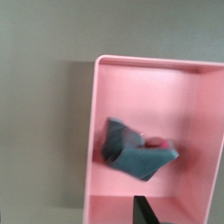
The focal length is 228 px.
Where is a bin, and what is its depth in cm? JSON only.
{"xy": [217, 129], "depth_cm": 42.6}
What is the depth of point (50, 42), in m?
0.448
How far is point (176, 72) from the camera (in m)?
0.478
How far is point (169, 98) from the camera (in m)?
0.490
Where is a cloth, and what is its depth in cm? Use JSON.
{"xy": [136, 155], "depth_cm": 40.3}
